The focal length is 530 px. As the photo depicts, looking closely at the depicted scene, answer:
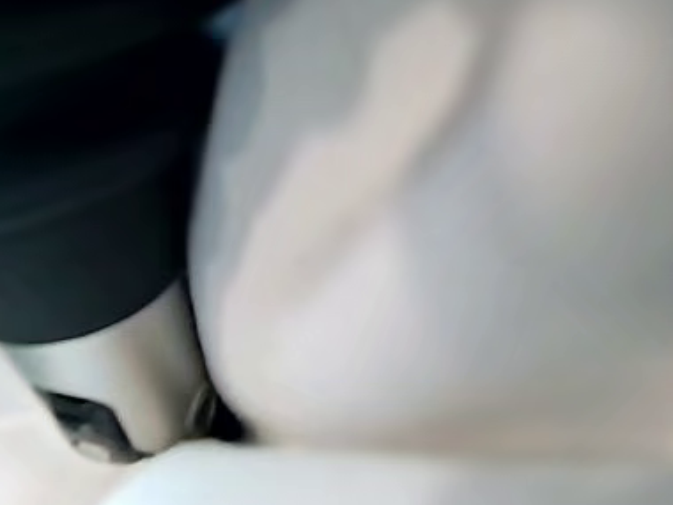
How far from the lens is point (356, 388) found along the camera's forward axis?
63 mm

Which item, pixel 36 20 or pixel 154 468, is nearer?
pixel 36 20

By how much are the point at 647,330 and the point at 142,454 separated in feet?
0.23

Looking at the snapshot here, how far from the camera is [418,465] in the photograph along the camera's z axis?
0.205 ft

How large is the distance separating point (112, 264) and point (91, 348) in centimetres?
1.4

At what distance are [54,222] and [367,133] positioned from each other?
0.04 meters

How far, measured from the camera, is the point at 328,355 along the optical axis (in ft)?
0.21

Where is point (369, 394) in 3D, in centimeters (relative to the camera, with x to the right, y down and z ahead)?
(0.4, 1.7, 6.3)

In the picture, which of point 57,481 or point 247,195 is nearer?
point 247,195

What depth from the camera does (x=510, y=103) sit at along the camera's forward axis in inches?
2.19

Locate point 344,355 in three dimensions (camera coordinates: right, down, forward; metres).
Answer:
(0.001, 0.012, 0.062)

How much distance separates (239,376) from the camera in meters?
0.07

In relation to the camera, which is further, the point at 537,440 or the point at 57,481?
the point at 57,481

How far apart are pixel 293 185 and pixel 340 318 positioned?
1.6 cm

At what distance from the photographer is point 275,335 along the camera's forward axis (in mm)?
66

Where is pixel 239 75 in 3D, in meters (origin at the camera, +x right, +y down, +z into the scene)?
(-0.011, -0.020, 0.061)

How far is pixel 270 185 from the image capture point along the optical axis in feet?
0.20

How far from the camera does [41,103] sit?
5.4 centimetres

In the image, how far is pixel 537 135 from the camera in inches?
2.12

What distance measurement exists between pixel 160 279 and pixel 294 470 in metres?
0.03

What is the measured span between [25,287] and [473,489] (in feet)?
0.19
